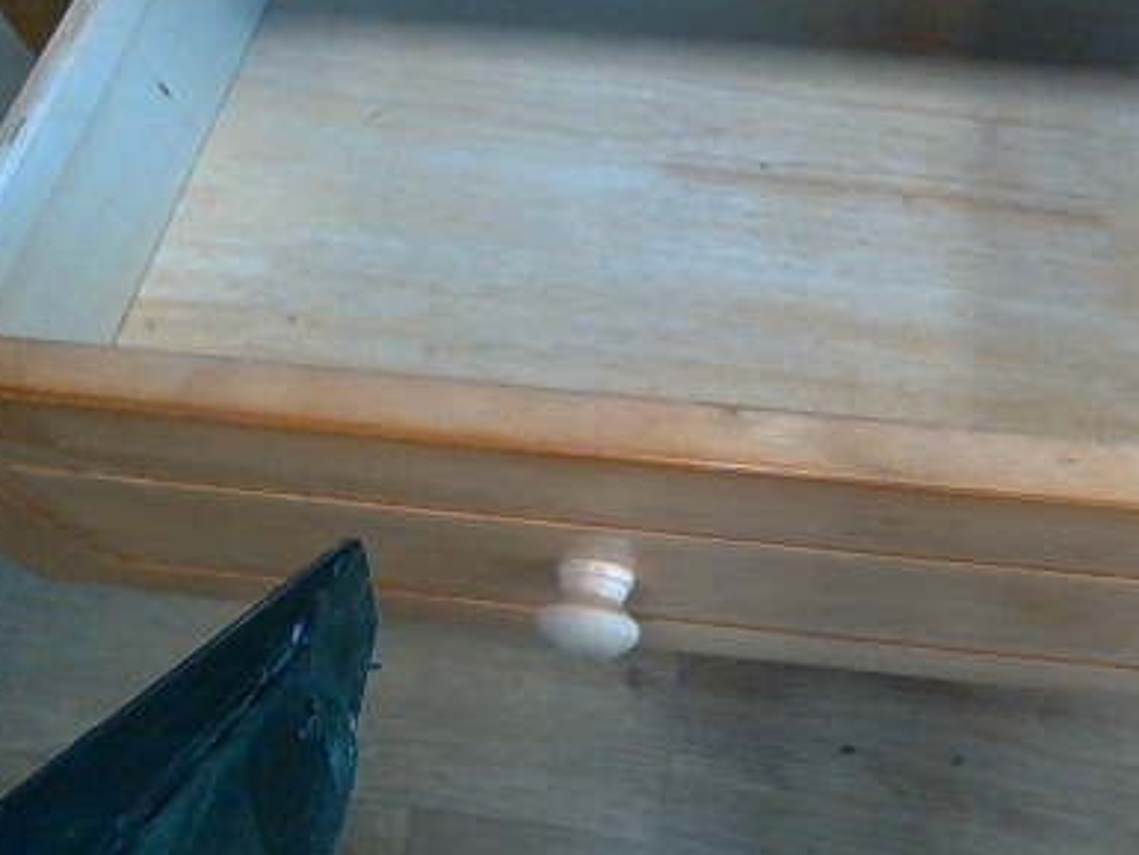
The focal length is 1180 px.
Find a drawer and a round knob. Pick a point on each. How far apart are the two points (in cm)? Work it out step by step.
Drawer: pixel (681, 442), depth ≈ 21.6 cm
Round knob: pixel (593, 605), depth ≈ 26.5 cm
Gap in the image plane ≈ 4.8 cm
Depth gap = 26.5 - 21.6 = 4.9 cm
Straight-line distance = √(gap in the image plane² + depth gap²) = √(4.8² + 4.9²) = 6.9 cm
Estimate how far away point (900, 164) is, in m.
0.387
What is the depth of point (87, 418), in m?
0.230
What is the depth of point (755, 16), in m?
0.420
